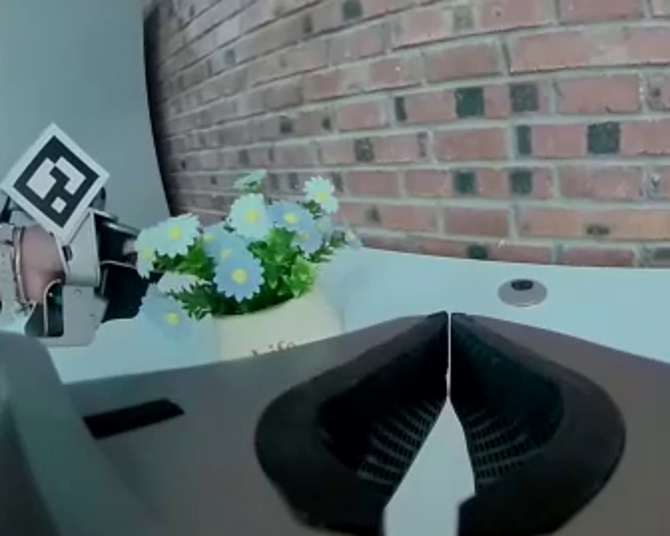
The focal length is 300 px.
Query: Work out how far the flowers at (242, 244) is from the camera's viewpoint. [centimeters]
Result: Roughly 26.1 centimeters from the viewpoint.
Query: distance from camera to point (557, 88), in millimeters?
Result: 251 millimeters, roughly.
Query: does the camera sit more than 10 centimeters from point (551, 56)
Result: yes
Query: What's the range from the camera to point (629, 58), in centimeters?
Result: Close to 17.4 centimeters.
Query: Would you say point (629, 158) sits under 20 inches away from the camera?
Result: yes
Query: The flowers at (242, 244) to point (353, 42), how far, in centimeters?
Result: Looks like 37.2 centimeters.
